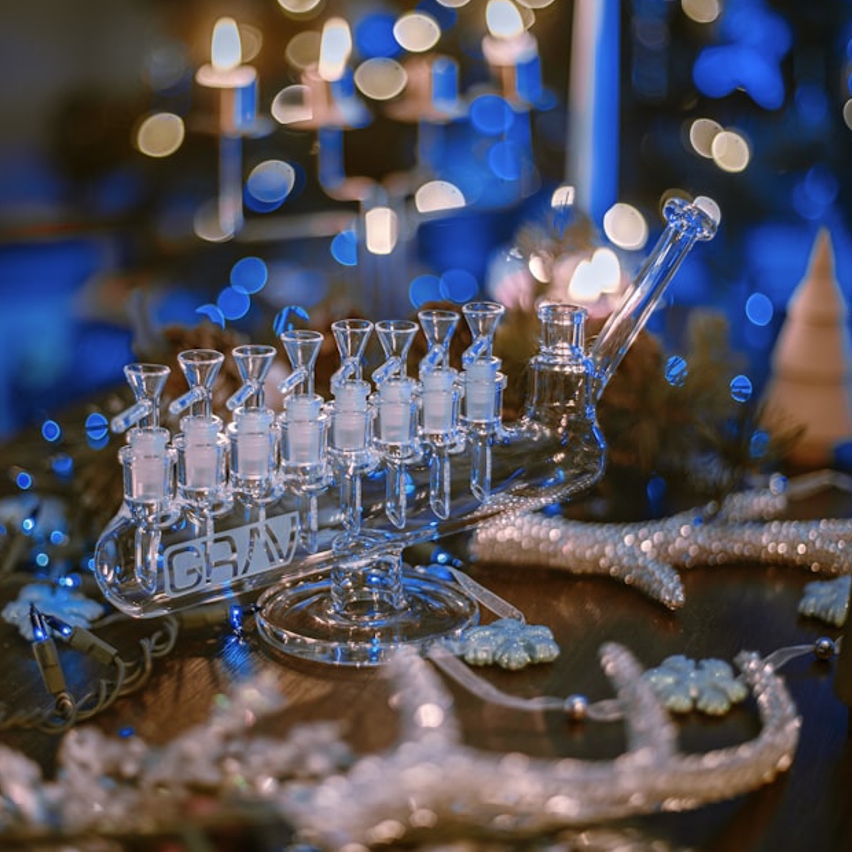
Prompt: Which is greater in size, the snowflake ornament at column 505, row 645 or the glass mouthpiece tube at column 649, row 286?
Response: the glass mouthpiece tube

